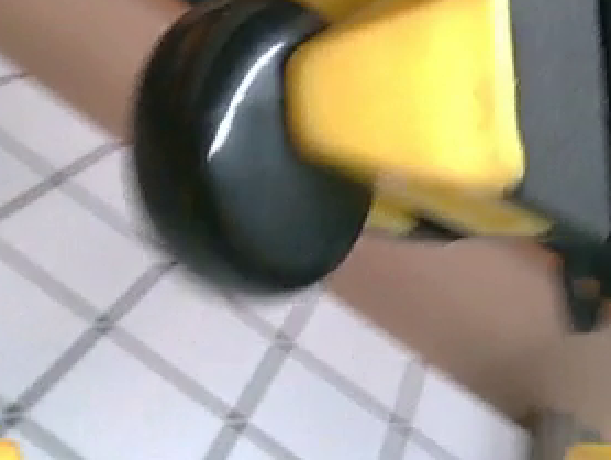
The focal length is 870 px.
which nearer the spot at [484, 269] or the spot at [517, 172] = the spot at [517, 172]
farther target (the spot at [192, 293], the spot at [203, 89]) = the spot at [192, 293]
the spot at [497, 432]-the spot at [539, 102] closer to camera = the spot at [539, 102]
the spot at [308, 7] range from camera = 135 millimetres
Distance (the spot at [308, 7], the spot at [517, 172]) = 41 millimetres
